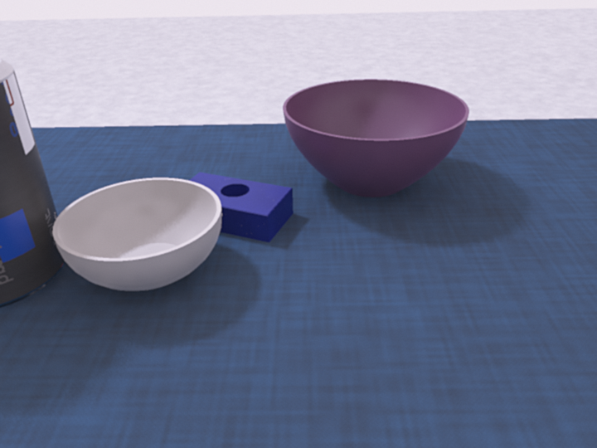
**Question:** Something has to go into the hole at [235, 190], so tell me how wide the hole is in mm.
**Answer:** 18

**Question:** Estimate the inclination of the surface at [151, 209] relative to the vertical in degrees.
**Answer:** 30

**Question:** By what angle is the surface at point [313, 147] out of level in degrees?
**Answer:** 72

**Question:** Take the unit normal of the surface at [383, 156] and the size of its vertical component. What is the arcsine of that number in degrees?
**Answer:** 18

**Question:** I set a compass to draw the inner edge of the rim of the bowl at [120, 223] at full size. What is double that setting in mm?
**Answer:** 79

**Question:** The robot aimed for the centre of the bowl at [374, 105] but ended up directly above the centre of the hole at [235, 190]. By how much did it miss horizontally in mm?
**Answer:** 100

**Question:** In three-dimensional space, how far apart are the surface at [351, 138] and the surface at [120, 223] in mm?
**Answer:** 140

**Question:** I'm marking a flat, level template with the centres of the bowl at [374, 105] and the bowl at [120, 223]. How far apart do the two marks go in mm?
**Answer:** 165

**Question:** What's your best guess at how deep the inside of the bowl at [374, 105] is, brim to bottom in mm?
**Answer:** 52

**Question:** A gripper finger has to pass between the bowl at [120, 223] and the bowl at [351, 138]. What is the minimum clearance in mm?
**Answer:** 66

